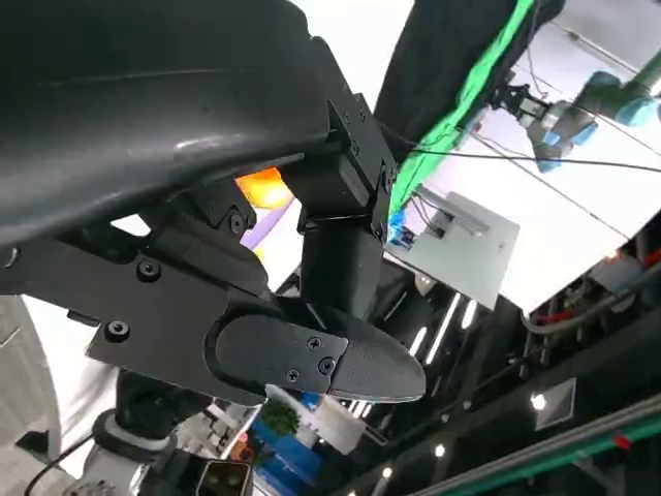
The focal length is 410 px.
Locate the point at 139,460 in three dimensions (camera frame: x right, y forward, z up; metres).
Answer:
(-0.204, 0.420, -0.221)

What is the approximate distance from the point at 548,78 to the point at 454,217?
64.8 cm

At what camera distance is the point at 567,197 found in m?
1.868

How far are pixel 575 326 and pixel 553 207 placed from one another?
5.574 ft

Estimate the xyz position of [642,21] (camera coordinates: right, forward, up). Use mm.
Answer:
(1020, 1338, 762)

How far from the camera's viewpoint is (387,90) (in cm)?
83.7

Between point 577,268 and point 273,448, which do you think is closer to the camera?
point 577,268

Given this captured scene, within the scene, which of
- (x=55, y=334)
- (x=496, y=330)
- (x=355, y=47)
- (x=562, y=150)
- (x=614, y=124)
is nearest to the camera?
(x=55, y=334)

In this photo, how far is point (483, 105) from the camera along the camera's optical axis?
1.208m

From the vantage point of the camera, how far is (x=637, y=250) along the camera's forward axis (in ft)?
9.546

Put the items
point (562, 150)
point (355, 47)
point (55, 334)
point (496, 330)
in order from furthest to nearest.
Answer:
point (496, 330) > point (562, 150) > point (355, 47) > point (55, 334)

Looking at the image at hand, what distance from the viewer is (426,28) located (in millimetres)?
707

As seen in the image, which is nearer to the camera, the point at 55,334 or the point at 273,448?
the point at 55,334

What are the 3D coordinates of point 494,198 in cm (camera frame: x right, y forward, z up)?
(79.2, 203.6, 25.5)

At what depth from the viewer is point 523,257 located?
6.976 ft

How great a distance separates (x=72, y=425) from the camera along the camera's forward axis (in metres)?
0.450

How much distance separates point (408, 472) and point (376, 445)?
2.140ft

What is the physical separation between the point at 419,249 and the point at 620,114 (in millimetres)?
668

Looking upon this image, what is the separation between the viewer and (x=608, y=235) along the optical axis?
1.866 m

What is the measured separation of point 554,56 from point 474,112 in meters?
0.602

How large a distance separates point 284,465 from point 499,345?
281.9cm

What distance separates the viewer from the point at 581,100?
1046 millimetres

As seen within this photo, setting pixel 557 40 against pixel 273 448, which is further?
pixel 273 448
